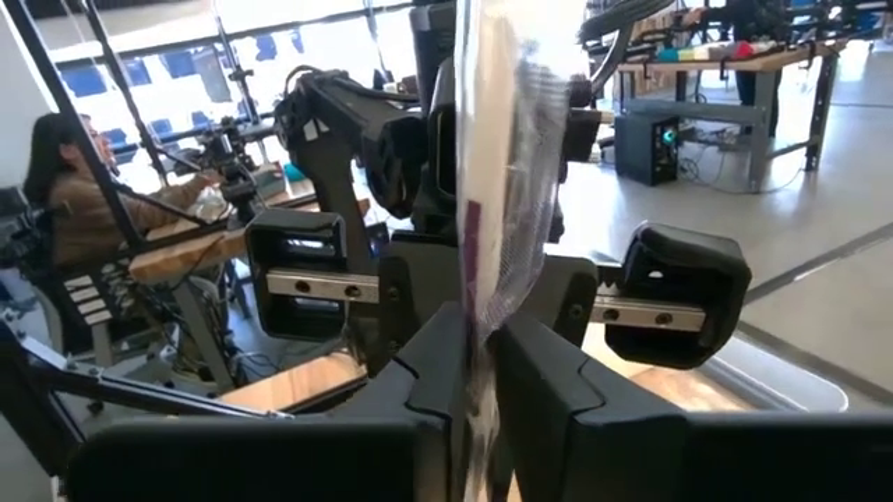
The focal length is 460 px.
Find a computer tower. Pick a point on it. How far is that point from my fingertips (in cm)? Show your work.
Where the fingertips would meet: pixel (488, 324), depth ≈ 10.9 cm
Computer tower: pixel (646, 141), depth ≈ 327.2 cm
Ahead = object depth - fingertip depth = 327.2 - 10.9 = 316.3 cm
Right of the fingertips ≈ 145.4 cm
Down from the fingertips ≈ -78.2 cm
Straight-line distance = √(ahead² + right² + down²) = √(316.3² + 145.4² + (-78.2)²) = 356.8 cm
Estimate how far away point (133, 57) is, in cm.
331.4
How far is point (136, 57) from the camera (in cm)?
332.0
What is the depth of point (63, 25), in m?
2.968
